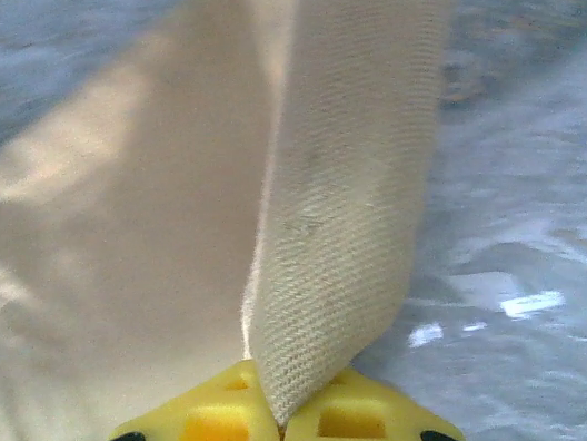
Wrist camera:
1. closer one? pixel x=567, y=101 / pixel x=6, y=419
Pixel x=567, y=101
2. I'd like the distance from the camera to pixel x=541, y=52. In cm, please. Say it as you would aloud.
Eighteen centimetres
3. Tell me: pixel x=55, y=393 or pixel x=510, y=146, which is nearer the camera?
Pixel x=510, y=146
